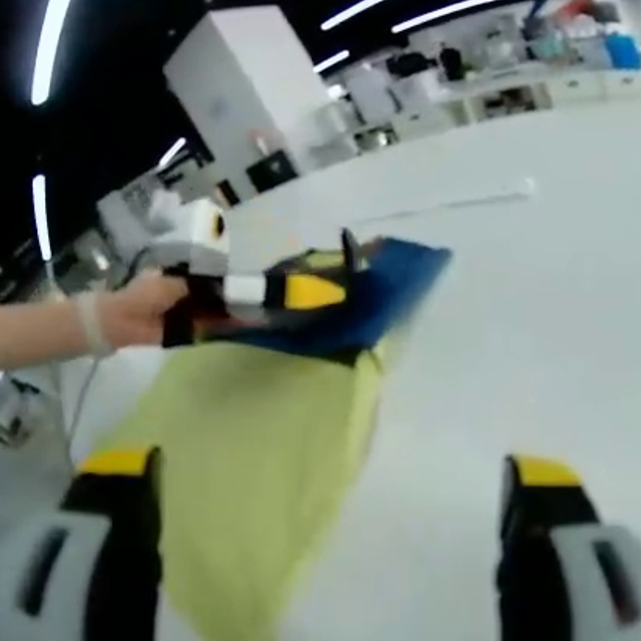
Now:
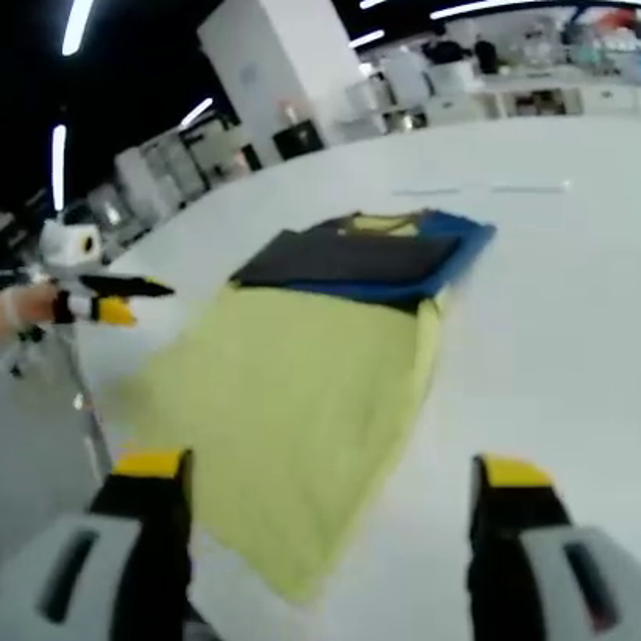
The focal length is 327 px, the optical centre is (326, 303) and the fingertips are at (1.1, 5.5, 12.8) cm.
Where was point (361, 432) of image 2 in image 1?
[300, 492]
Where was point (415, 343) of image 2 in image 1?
[351, 397]
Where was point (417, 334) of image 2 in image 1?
[354, 388]
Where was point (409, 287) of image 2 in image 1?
[352, 332]
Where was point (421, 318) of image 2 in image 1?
[359, 369]
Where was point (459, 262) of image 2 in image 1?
[409, 295]
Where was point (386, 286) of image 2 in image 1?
[330, 332]
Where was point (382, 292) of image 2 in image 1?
[326, 340]
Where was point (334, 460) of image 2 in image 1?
[277, 521]
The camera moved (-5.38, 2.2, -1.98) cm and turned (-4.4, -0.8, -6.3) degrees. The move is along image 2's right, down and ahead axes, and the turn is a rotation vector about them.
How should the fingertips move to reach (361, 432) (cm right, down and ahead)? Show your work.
In image 1: (300, 492)
Lens distortion: too large to triangulate
Estimated depth ≈ 20.8 cm
Right of the camera ≈ 2.3 cm
Down from the camera ≈ 8.7 cm
Offset = (right, down, depth) - fingertips = (2.3, 8.7, 20.8) - (1.1, 5.5, 12.8) = (1.2, 3.2, 8.0) cm
If I closed now, would that point be between the fingertips? no
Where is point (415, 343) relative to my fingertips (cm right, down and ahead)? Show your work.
In image 1: (351, 397)
Lens distortion: small
Without the rotation = (351, 397) rotated by (4.4, 0.8, 6.3) degrees = (346, 373)
Shift in x = 346 - 415 = -69 px
Pixels from centre = 346 - 326 = 20 px
Depth = (focal length · move right - pixels from centre · move ahead) / shift = (327 · (-5.38) - 20 · (-1.98)) / (-69) = (-1759.26 - (-39.6)) / (-69) = -1719.66 / (-69) = 24.9 cm
Right of the camera ≈ 7.0 cm
Down from the camera ≈ 3.2 cm
Offset = (right, down, depth) - fingertips = (7.0, 3.2, 24.9) - (1.1, 5.5, 12.8) = (5.9, -2.3, 12.1) cm
If I closed now, would that point be between the fingertips? no
